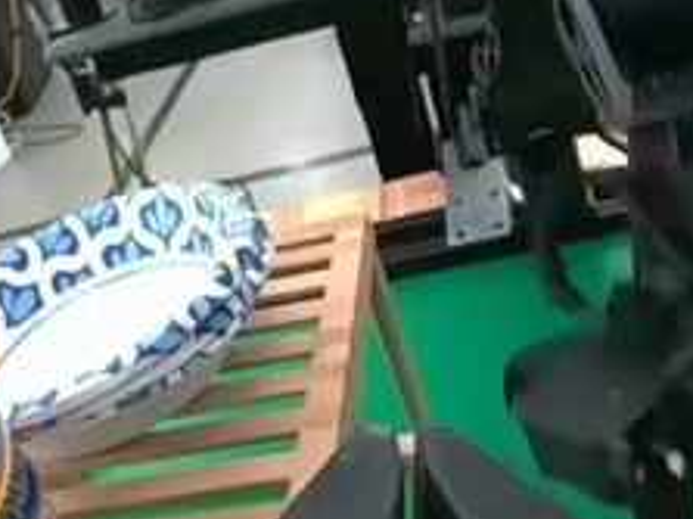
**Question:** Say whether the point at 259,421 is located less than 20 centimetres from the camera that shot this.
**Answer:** no

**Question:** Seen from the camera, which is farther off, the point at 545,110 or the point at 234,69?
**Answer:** the point at 234,69

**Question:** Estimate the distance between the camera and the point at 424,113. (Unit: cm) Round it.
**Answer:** 117 centimetres

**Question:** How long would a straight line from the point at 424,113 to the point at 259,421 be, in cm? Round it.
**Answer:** 80 centimetres

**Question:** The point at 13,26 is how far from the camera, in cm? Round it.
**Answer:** 445 centimetres

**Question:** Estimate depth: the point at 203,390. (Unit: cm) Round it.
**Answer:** 45 centimetres

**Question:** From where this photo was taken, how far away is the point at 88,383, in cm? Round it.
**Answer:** 37 centimetres

